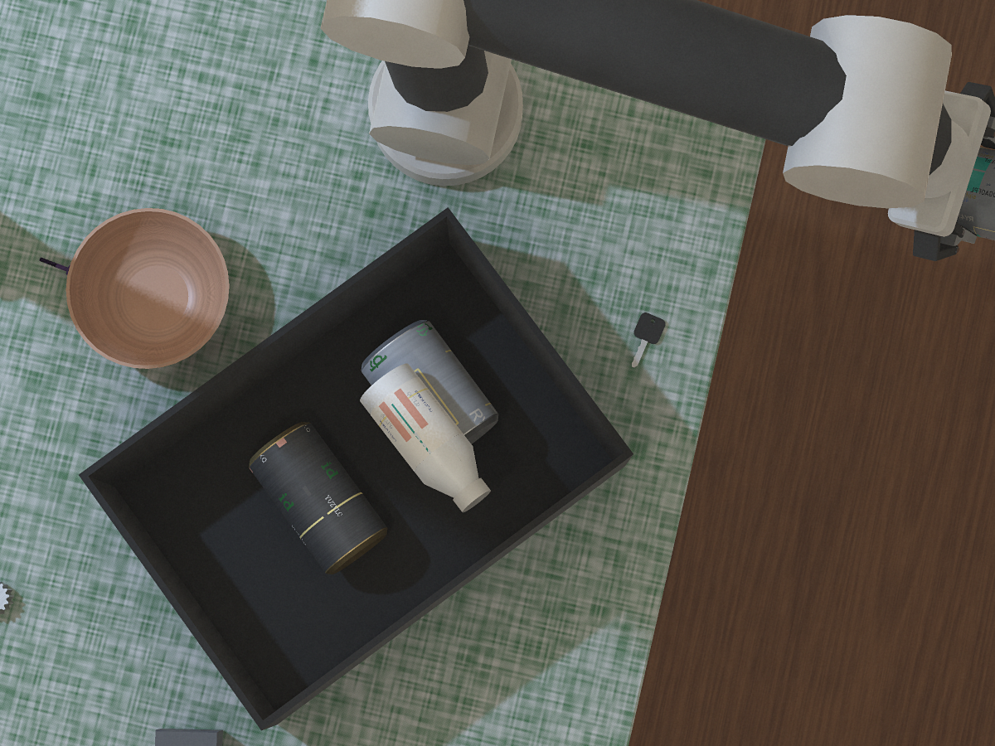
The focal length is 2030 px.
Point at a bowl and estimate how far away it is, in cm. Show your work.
Pixel: (148, 288)
Edge pixels: (66, 288), (228, 288)
Size in the image = 228 - 66 = 162 px
Physical size ≈ 14.1 cm
Depth = focal length × physical size / size in the image = 2030 × 14.1 / 162 = 176.7 cm
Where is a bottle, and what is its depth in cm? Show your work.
Pixel: (425, 436)
Edge pixels: (380, 378), (477, 502)
Size in the image = √((477 - 380)² + (502 - 378)²) = 157 px
Physical size ≈ 13.2 cm
Depth = focal length × physical size / size in the image = 2030 × 13.2 / 157 = 170.7 cm
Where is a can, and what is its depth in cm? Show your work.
Pixel: (317, 497)
Edge pixels: (274, 437), (360, 555)
Size in the image = √((360 - 274)² + (555 - 437)²) = 146 px
Physical size ≈ 12.5 cm
Depth = focal length × physical size / size in the image = 2030 × 12.5 / 146 = 173.8 cm
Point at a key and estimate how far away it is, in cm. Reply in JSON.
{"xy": [647, 333], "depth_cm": 181.5}
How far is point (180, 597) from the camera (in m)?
1.70
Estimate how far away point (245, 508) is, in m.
1.79
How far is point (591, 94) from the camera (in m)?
1.85
